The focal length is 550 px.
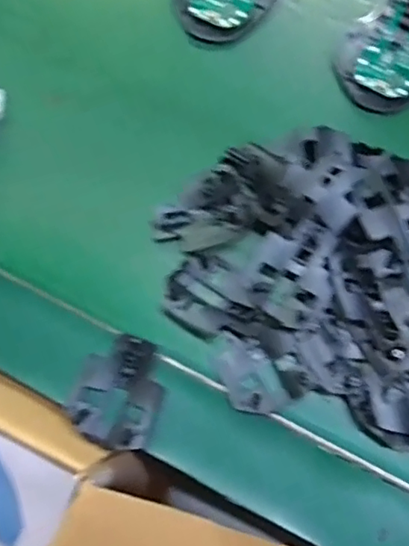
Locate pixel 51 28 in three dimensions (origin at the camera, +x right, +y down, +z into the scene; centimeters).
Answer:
(-11.3, -18.3, 41.1)

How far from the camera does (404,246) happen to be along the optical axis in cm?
33.3

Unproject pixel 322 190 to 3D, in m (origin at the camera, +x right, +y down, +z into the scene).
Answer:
(0.075, -0.052, 0.342)

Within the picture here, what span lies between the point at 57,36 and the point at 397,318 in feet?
1.039

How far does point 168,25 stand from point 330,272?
0.222 metres

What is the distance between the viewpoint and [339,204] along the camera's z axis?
34.4 cm

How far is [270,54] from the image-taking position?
40.5 centimetres

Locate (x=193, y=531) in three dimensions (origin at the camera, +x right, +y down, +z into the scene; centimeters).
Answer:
(-0.6, 15.2, 32.8)

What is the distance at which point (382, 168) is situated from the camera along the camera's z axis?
1.134 feet

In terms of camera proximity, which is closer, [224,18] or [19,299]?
[19,299]

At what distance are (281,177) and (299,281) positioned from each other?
2.70 inches

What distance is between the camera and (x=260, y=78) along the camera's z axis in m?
0.405

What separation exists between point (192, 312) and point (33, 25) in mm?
250

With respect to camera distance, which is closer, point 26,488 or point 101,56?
point 26,488

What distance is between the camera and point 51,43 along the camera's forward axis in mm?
409

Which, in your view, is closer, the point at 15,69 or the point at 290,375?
the point at 290,375

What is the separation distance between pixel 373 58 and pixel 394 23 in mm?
32

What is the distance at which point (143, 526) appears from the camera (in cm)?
31.1

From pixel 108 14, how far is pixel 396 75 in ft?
0.714

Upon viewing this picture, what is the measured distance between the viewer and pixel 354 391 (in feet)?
1.053

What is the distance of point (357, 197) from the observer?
348mm
